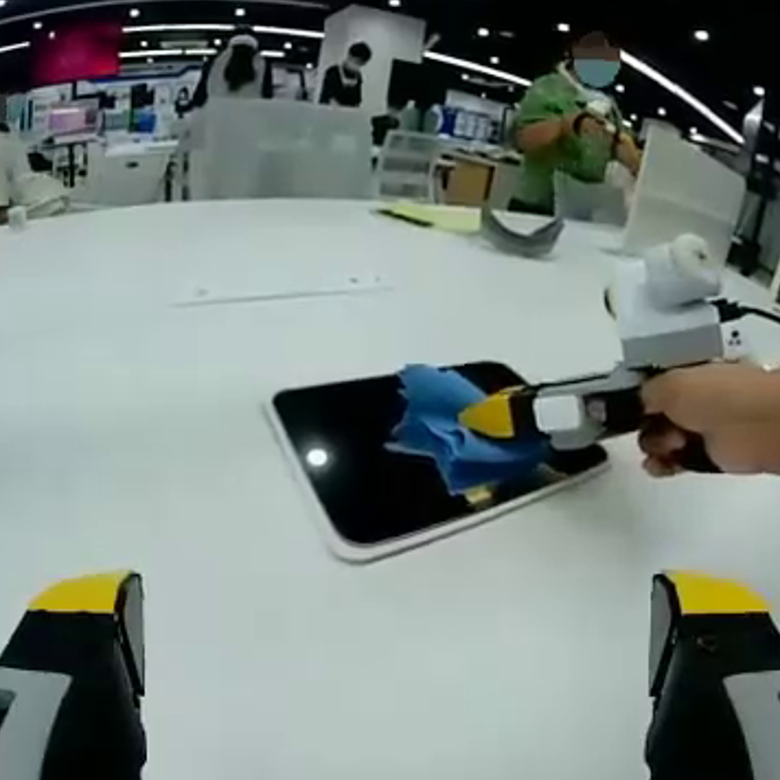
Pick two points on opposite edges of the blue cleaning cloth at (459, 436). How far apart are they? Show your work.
Physical size ~ 9.8 cm
Edges: (406, 398), (516, 477)
Apparent size = sqrt((516 - 406)**2 + (477 - 398)**2) = 135 px
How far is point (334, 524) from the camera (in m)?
0.254
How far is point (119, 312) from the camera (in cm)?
44.8
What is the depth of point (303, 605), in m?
0.209
